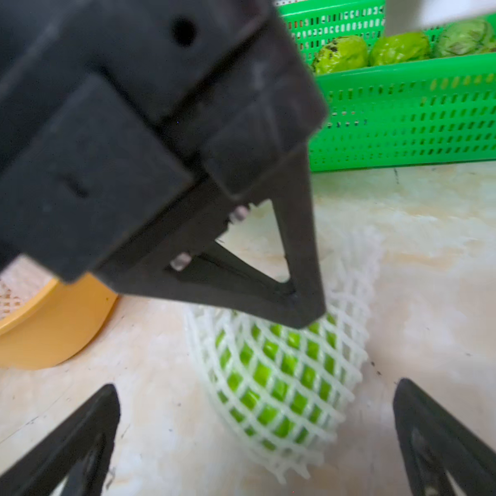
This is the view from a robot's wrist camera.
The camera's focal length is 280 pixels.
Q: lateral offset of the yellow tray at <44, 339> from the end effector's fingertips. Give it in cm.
Maybe 12.6 cm to the left.
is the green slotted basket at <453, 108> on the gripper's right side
Yep.
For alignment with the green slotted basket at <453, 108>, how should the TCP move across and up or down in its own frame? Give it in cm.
The in-plane displacement from the gripper axis to the green slotted basket at <453, 108> amounts to 15.7 cm to the right and 7.9 cm up.
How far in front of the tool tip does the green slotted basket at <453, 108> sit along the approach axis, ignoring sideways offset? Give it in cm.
17.8 cm or so.
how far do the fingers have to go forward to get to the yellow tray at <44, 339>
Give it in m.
I'd say 0.063 m.
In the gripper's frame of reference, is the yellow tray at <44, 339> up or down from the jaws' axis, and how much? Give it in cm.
For the arm to point straight at the yellow tray at <44, 339>, its up/down shift in gripper coordinates is 3.6 cm down.
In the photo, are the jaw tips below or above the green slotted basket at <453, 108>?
In the photo, the jaw tips are below the green slotted basket at <453, 108>.
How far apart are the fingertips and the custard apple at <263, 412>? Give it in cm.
The fingertips are 2.9 cm from the custard apple at <263, 412>.
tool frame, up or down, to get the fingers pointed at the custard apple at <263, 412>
In the gripper's own frame, the vertical direction toward the custard apple at <263, 412> is down.
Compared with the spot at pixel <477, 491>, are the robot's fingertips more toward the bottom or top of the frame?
The robot's fingertips are closer to the top edge than the spot at pixel <477, 491>.
